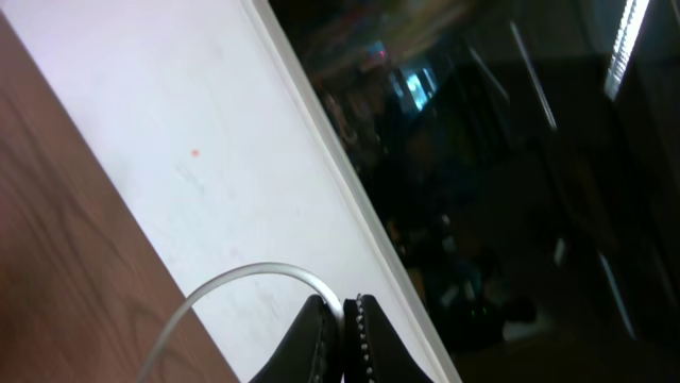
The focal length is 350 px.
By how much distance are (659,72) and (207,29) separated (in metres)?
2.560

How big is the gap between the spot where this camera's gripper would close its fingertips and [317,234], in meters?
0.474

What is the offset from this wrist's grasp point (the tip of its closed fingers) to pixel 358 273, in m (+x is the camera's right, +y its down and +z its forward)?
(0.028, 0.102, 0.476)

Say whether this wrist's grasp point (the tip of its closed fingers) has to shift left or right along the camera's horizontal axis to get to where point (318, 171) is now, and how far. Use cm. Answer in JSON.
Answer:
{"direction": "left", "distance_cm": 3.7}

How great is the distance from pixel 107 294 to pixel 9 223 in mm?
151

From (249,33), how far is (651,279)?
117.64 inches

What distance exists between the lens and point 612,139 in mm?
2167

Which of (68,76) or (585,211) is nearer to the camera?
(68,76)

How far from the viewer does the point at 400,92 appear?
2.248 metres

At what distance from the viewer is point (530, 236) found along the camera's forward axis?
7.731 feet

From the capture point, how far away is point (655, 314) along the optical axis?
2.355 metres

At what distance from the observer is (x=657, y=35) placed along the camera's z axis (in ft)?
6.276

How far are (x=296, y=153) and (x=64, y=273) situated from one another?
14.02 inches

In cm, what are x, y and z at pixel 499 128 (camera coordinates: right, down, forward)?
(102.3, -41.1, 223.6)

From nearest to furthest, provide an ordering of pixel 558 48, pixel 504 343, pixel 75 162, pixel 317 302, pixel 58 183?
1. pixel 317 302
2. pixel 58 183
3. pixel 75 162
4. pixel 558 48
5. pixel 504 343

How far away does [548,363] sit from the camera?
2488 mm

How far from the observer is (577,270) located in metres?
2.363

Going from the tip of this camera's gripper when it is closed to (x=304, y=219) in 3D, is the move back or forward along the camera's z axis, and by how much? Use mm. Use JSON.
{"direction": "forward", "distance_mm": 467}

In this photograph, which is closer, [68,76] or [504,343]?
[68,76]

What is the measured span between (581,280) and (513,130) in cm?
115.9

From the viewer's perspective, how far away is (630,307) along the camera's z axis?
2.365 meters

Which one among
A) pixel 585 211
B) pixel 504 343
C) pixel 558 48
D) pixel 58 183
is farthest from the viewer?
pixel 504 343

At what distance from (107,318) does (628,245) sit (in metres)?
2.894

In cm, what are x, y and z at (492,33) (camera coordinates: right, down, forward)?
(92.3, -97.1, 211.0)

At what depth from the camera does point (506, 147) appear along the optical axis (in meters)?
2.259

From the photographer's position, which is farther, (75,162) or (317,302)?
(75,162)

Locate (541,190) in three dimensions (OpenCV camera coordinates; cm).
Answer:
(132.8, -0.4, 229.3)
